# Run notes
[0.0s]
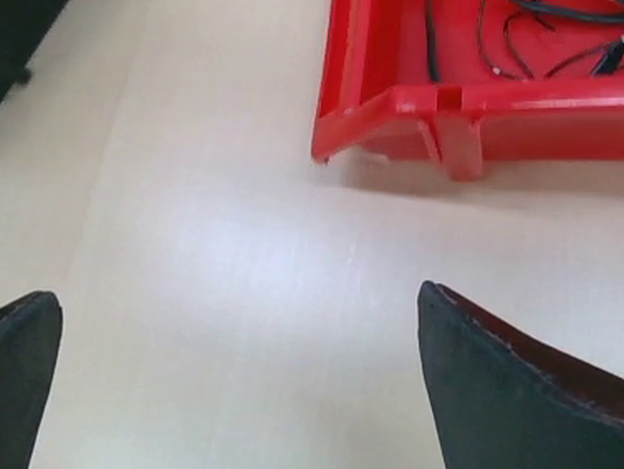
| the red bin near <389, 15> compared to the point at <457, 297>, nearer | The point at <457, 297>. |
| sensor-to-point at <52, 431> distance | 29.5 cm. |
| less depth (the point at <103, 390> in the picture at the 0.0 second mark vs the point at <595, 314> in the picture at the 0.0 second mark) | The point at <595, 314> in the picture at the 0.0 second mark. |
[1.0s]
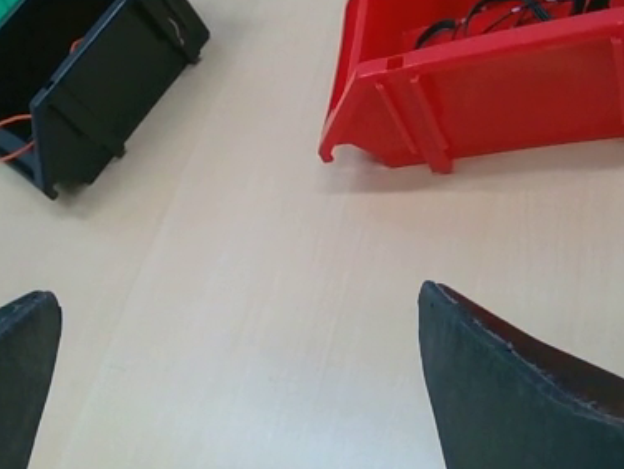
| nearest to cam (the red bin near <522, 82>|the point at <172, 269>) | The red bin near <522, 82>. |
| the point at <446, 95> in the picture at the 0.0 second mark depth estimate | 20.4 cm. |
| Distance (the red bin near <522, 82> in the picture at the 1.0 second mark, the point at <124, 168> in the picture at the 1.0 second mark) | 26.9 cm. |
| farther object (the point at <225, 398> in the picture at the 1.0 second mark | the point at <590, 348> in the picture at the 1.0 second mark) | The point at <225, 398> in the picture at the 1.0 second mark. |
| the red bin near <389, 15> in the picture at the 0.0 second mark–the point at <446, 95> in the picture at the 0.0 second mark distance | 8.6 cm. |
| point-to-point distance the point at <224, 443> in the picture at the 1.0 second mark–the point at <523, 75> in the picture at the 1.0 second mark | 20.8 cm. |
